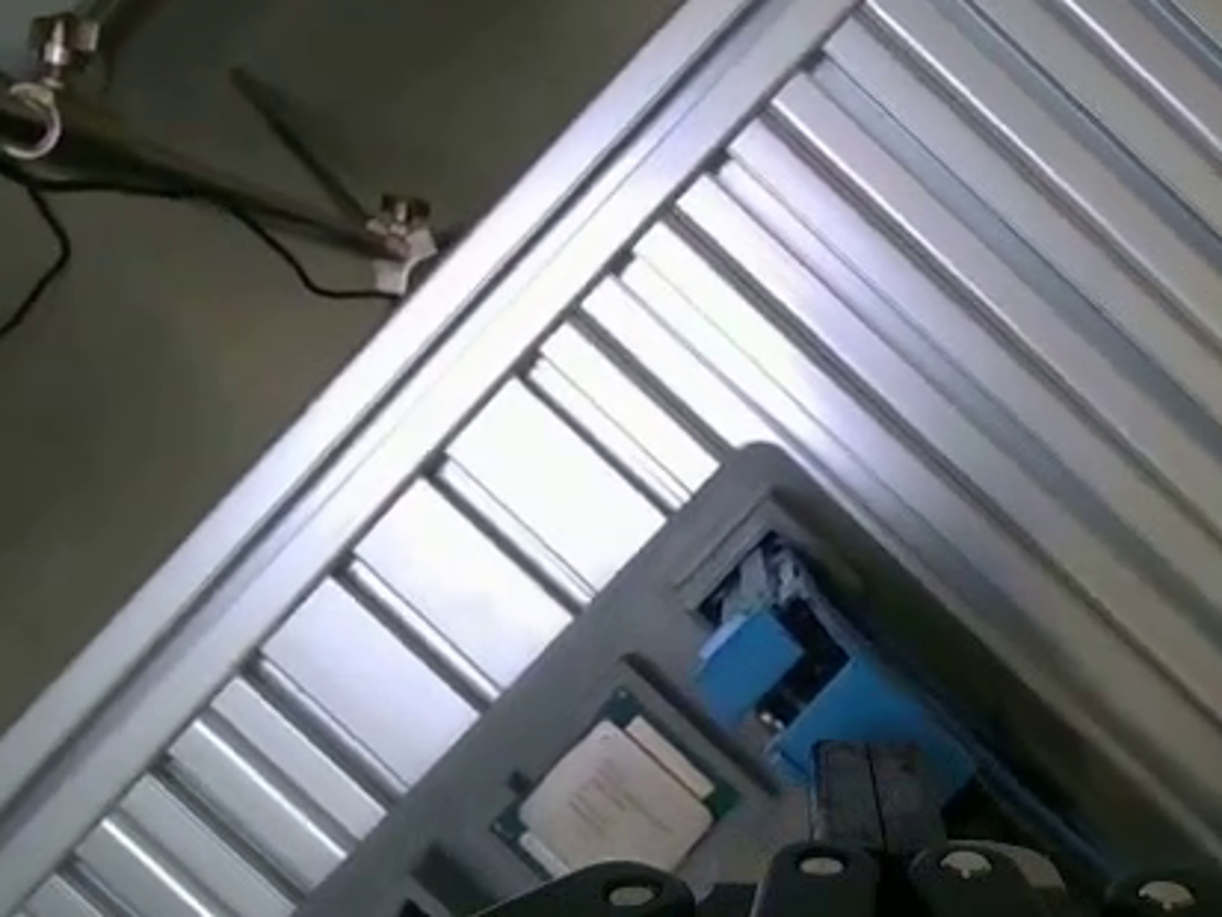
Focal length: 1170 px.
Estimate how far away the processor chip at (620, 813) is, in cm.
31.3
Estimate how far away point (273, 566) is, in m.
0.333
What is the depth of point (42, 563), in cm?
116.1
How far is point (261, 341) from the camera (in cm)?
116.1
